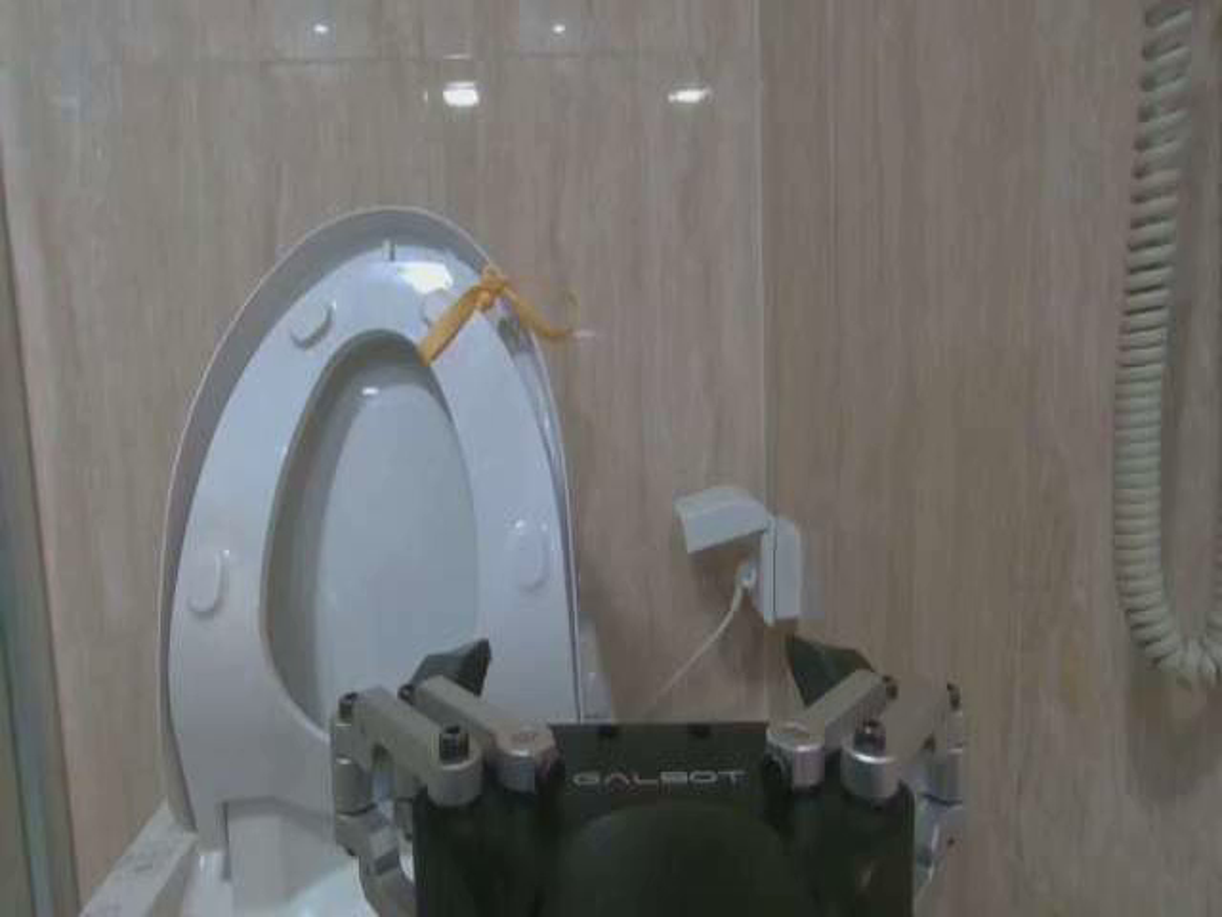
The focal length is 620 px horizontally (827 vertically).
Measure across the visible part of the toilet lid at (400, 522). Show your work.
Physical span ≈ 35.9 cm
Edge pixels: (167, 534), (568, 514)
Span in pixels = √((568 - 167)² + (534 - 514)²) = 401 px
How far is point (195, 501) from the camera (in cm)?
56.8
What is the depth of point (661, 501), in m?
0.946
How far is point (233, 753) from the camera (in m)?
0.567
